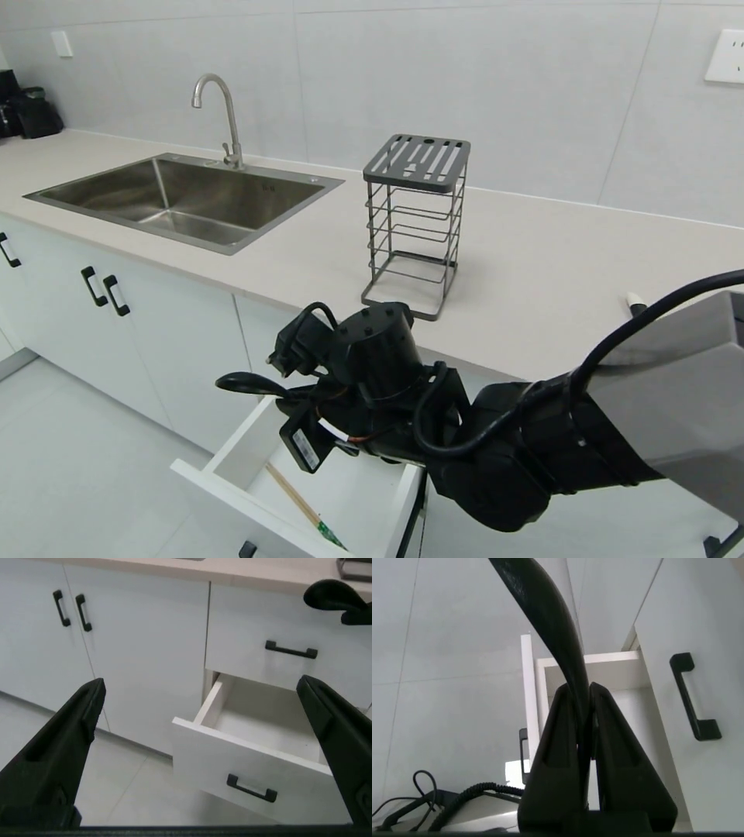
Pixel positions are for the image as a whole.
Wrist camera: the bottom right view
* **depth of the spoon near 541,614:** 0.08 meters
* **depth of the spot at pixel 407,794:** 0.82 meters
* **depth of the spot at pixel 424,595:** 1.15 meters
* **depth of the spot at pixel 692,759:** 0.30 meters
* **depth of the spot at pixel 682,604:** 0.29 meters
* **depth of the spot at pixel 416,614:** 1.11 meters
